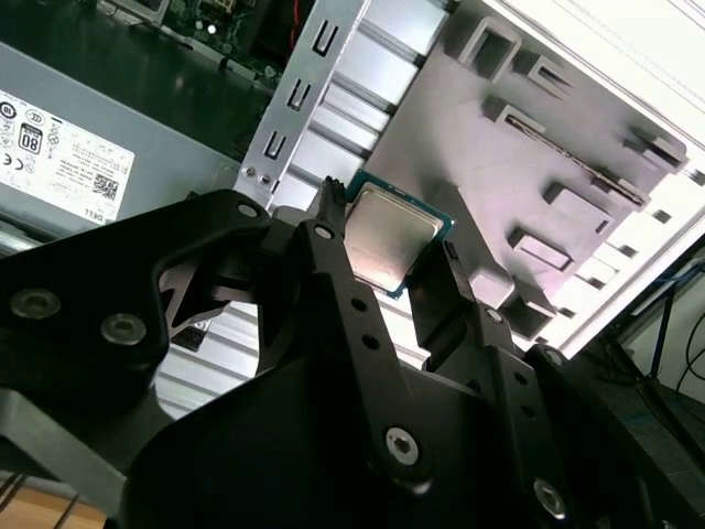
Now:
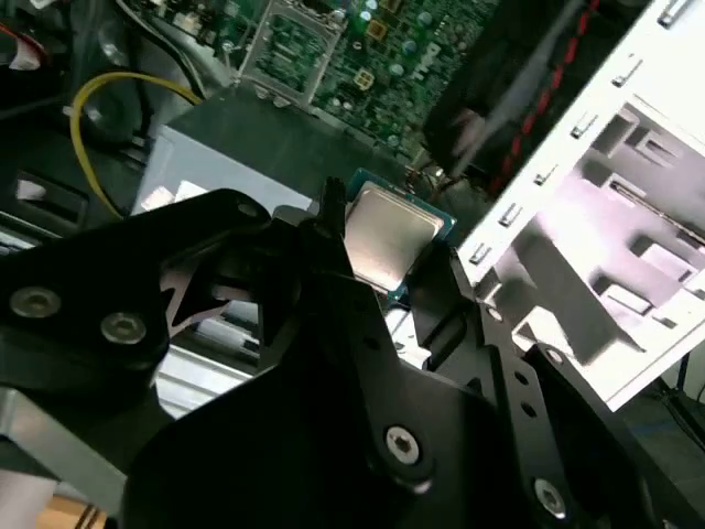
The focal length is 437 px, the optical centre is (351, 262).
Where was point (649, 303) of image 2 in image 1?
[568, 257]
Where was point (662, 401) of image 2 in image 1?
[636, 388]
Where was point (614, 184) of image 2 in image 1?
[509, 118]
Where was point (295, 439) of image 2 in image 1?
on the gripper
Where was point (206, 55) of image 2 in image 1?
out of view
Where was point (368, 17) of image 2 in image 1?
out of view
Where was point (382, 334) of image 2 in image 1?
on the gripper
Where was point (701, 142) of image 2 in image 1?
[604, 74]
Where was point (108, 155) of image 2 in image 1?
out of view
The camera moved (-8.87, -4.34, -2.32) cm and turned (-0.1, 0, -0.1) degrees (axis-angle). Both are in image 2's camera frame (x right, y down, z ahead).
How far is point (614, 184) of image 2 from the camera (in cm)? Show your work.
Same point in image 1: (509, 118)
Lens distortion: small
Corrected for the turn = (509, 118) rotated by (0.1, 0, 0.1) degrees = (509, 117)
Disparity in x = 509 - 614 = -105 px
Pixels from centre = 509 - 351 = 158 px
Depth = (focal length × move right - pixels from centre × move ahead) / disparity = (437 × (-8.87) - 158 × (-2.32)) / (-105) = (-3876.19 - (-366.56)) / (-105) = -3509.63 / (-105) = 33.4 cm
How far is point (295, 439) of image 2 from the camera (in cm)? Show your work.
Same point in image 1: it moves with the camera, so can't triangulate
Estimated depth ≈ 6.5 cm
